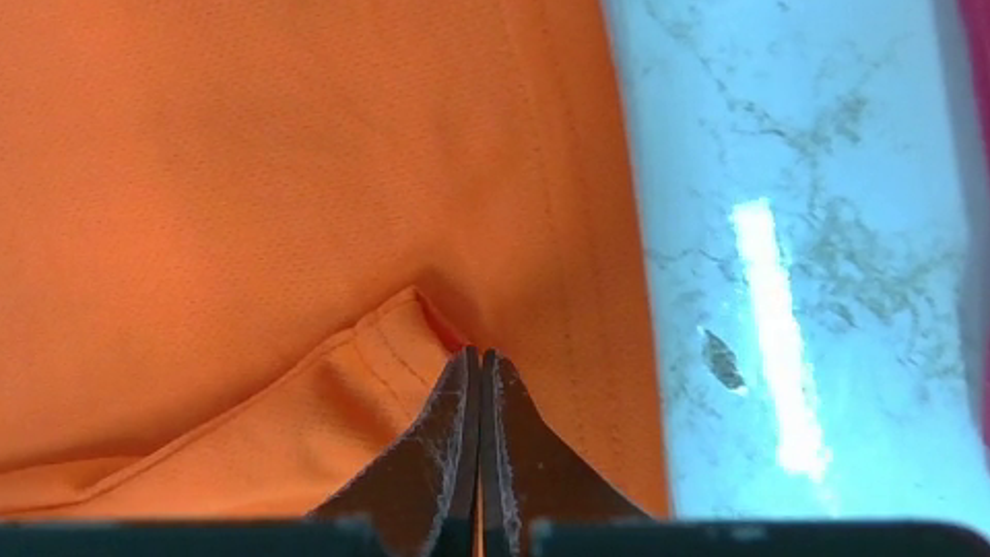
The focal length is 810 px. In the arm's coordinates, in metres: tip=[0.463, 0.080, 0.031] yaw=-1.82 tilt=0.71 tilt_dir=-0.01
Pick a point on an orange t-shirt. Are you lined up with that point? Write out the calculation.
Orange t-shirt: pixel (227, 79)
Where the gripper would land if it went straight down: (495, 355)
Offset right in the picture: about -0.054 m
Offset up in the picture: about 0.055 m
Picture right, in the arm's axes = (cos(yaw), sin(yaw)) = (cos(-1.82), sin(-1.82)) = (-0.247, -0.969)
Picture up, in the arm's axes = (-sin(yaw), cos(yaw)) = (0.969, -0.247)
Move = offset right * picture right + offset up * picture up = -0.054 * (-0.247, -0.969) + 0.055 * (0.969, -0.247) = (0.067, 0.039) m
Goal = tip + move = (0.463, 0.080) + (0.067, 0.039) = (0.530, 0.119) m
Distance to move = sqrt(0.067^2 + 0.039^2) = 0.078 m
Lined up (within 0.02 m)? 0.078 >= 0.02, so no
